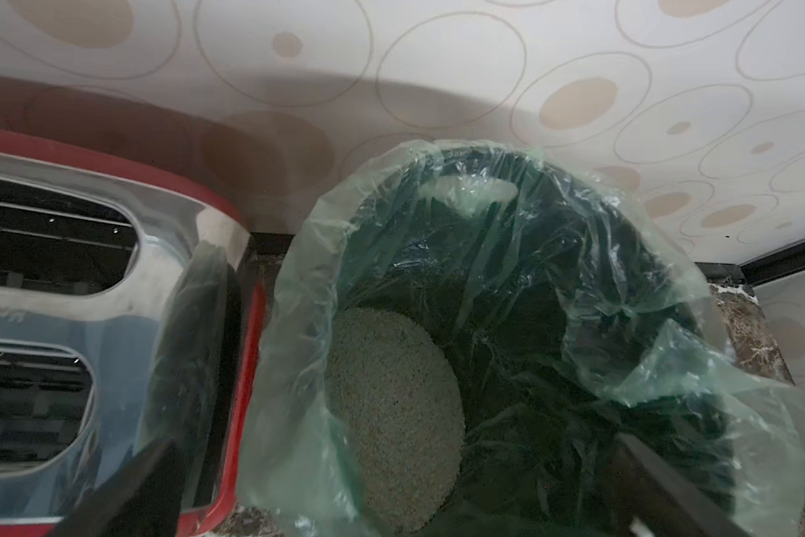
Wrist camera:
How far are the gripper fingertips from the toaster?
Options: 16.3 cm | 27.3 cm
16.3 cm
